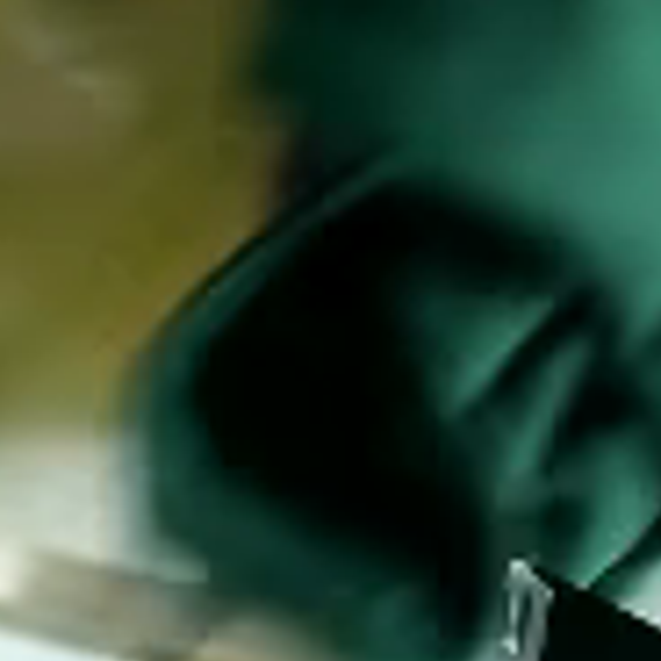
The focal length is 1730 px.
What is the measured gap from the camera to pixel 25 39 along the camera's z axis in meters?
0.205

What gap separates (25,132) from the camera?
21.2cm

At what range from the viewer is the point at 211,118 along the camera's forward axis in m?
0.239

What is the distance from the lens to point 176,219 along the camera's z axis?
24.4 cm

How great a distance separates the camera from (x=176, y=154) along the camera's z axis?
237 millimetres

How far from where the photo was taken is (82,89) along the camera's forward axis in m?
0.217

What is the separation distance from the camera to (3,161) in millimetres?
211

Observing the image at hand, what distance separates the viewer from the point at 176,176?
0.239 metres
